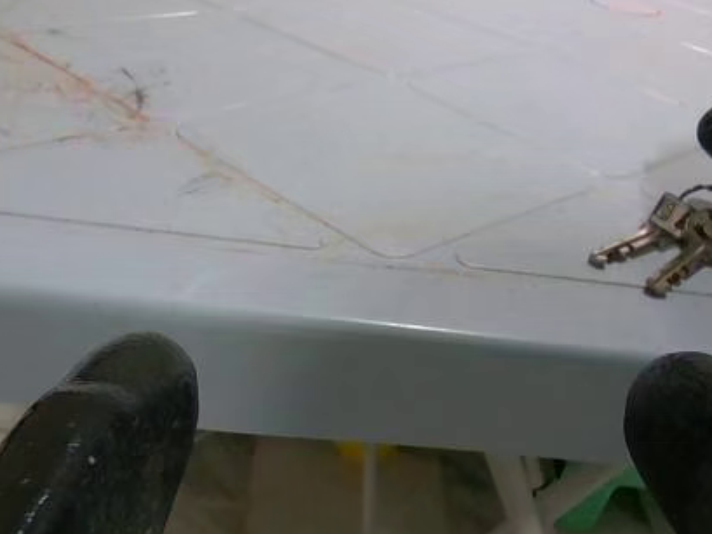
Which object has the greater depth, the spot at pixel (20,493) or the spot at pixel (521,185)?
the spot at pixel (521,185)
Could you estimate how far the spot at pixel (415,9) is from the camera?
42.5 cm
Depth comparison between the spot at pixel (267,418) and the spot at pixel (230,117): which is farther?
the spot at pixel (230,117)
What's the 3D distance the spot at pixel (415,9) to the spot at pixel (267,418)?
31.2 cm
